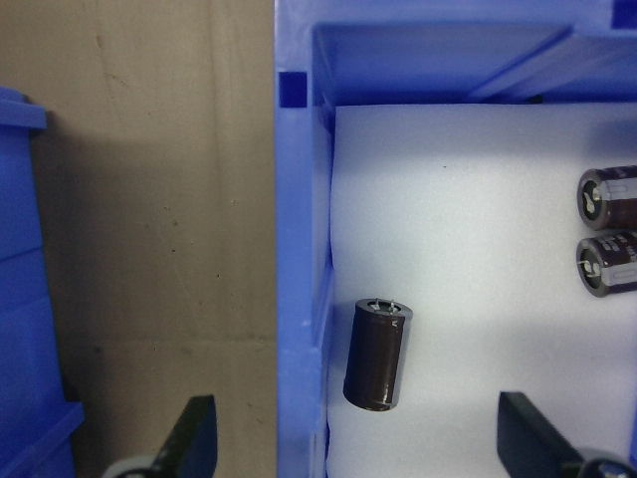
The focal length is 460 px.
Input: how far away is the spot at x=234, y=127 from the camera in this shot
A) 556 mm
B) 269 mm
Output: B) 269 mm
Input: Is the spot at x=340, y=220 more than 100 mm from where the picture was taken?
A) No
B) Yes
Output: B) Yes
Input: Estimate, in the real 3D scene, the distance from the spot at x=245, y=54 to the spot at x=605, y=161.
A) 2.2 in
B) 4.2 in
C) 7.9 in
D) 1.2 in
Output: C) 7.9 in
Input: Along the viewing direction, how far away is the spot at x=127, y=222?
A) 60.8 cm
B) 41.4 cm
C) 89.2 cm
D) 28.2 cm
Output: D) 28.2 cm
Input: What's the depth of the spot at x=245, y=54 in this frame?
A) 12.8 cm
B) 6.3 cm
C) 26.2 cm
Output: C) 26.2 cm
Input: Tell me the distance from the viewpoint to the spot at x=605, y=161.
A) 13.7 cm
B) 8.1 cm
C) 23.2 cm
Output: C) 23.2 cm
